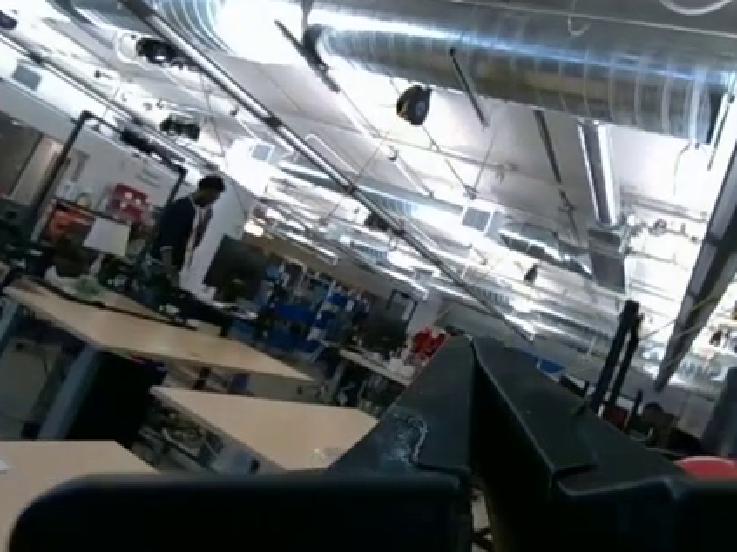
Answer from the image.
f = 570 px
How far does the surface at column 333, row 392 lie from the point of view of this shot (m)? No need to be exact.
The camera is 5.2 m from the surface at column 333, row 392.
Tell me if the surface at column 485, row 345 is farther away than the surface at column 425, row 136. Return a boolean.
false
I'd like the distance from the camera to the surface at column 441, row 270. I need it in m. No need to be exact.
5.7 m or so.
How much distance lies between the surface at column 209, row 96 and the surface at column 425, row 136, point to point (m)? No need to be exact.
Best guess: 2.4 m.
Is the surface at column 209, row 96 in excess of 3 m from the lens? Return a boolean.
true
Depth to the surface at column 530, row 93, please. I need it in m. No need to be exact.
It's 2.7 m away.
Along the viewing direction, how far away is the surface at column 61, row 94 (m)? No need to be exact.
Estimated at 5.7 m.
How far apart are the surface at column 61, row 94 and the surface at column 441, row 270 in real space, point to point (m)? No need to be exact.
About 4.1 m, straight-line.
